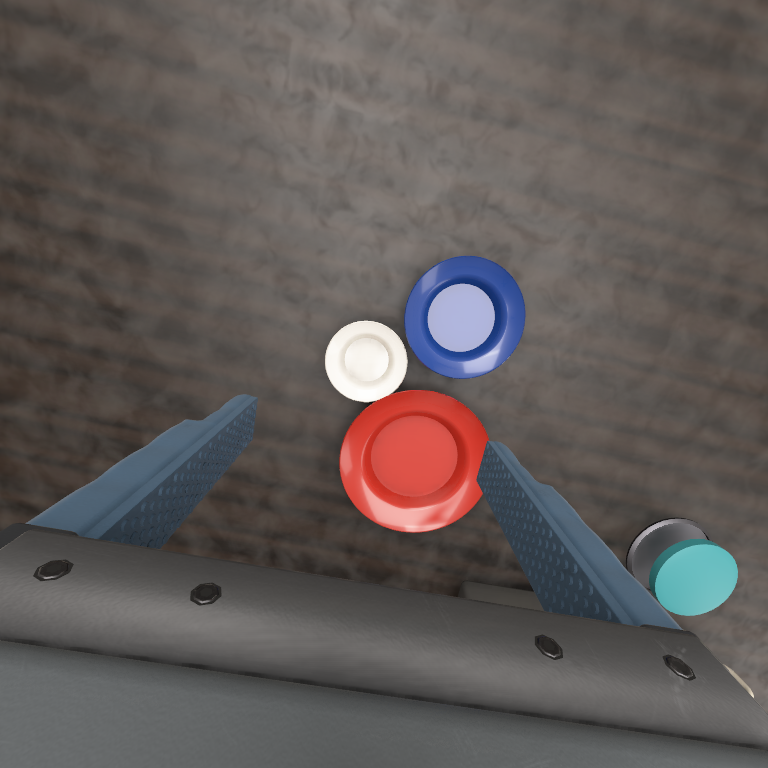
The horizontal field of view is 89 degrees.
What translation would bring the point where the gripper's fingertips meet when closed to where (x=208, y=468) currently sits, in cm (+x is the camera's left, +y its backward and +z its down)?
(5.8, 6.2, 0.2)

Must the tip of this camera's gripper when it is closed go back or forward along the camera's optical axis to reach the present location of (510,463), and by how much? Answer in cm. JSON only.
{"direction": "back", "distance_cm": 2.6}

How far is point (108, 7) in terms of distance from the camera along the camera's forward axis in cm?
40.8

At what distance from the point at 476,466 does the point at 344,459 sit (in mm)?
171

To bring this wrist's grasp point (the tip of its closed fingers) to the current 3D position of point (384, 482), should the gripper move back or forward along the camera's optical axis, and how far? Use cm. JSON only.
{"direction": "forward", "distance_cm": 32.2}

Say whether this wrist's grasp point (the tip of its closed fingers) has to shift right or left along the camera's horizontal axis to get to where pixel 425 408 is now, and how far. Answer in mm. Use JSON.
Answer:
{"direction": "right", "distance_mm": 59}

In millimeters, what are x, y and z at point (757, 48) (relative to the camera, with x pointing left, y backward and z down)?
(-409, -426, -368)

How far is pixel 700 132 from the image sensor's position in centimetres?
44.3

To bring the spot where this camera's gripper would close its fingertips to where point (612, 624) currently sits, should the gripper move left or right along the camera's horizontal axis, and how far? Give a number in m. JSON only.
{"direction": "right", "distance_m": 0.052}

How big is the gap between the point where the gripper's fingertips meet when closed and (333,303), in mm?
307

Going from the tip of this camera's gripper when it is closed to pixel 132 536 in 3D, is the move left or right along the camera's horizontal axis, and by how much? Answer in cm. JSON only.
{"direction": "left", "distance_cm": 5.7}

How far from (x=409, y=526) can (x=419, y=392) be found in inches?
7.28

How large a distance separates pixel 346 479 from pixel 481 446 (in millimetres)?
179

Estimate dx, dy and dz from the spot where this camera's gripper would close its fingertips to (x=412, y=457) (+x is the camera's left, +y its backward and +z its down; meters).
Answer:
(-0.045, -0.314, 0.069)

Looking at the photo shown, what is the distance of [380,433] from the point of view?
1.680ft

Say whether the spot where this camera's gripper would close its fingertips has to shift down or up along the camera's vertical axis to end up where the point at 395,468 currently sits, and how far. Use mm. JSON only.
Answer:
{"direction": "down", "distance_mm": 84}

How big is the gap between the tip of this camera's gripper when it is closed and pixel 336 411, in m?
0.309

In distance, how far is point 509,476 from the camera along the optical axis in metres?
0.170

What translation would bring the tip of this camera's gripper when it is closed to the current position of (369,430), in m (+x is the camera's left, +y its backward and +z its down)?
(0.011, -0.287, 0.029)

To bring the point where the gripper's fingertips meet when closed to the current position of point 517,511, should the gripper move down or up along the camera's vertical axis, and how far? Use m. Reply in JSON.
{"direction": "down", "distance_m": 0.022}
